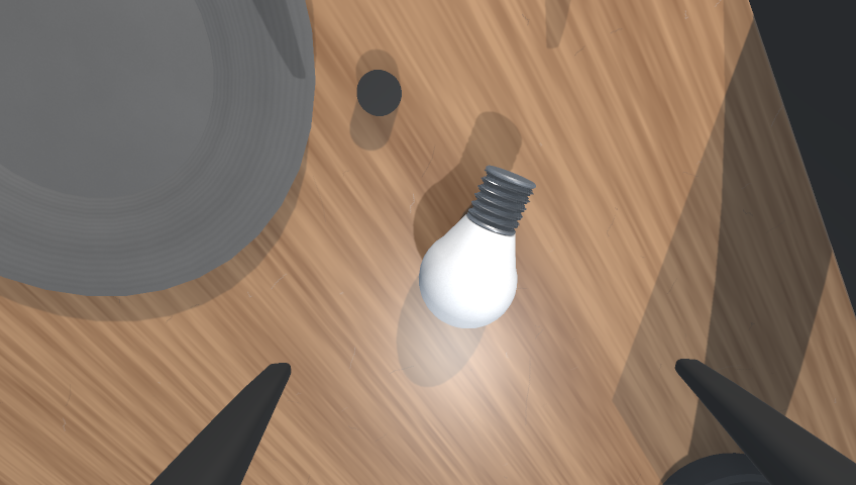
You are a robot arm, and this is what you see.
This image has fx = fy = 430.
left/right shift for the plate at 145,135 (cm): left: 15.4
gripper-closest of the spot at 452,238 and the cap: spot at 452,238
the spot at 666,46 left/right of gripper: right
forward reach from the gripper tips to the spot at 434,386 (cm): 12.5
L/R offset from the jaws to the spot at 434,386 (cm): left: 1.1
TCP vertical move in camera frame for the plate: up
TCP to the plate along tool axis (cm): 11.7
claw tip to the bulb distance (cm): 8.2
